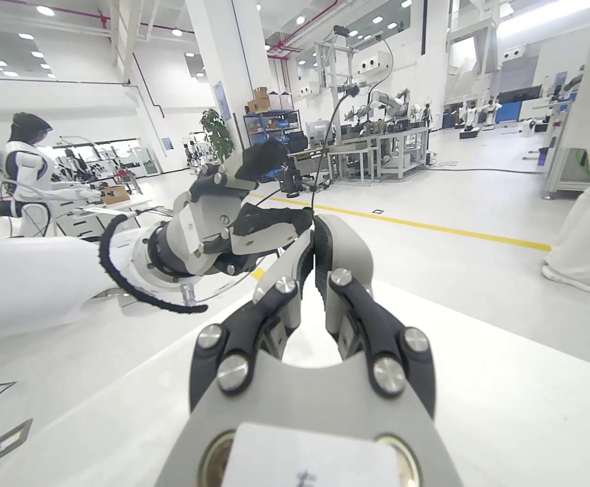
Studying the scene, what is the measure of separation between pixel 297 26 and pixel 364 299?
7.82 meters

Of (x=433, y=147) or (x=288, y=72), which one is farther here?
(x=288, y=72)

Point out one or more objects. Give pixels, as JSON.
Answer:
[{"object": "strand", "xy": [316, 176]}]

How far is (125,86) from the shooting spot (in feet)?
17.28

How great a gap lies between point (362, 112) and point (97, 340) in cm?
423.5

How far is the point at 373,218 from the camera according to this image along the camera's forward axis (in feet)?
8.08

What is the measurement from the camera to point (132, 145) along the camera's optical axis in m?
5.66

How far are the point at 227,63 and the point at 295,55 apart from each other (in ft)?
9.13

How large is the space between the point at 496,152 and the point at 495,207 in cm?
295.7

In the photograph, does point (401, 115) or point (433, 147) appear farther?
point (433, 147)

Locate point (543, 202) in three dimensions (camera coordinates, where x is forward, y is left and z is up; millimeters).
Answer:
(2163, -2428, 268)

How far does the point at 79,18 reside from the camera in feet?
14.34

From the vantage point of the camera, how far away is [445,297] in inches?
50.45

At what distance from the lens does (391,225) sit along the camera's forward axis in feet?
7.34

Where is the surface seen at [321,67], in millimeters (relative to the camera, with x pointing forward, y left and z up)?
(3733, -168, 2916)

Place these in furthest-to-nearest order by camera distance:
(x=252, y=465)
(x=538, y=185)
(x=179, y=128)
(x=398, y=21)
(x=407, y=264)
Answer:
(x=179, y=128) > (x=398, y=21) > (x=538, y=185) > (x=407, y=264) > (x=252, y=465)

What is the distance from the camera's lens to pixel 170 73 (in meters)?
5.56

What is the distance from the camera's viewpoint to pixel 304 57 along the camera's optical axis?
5903 mm
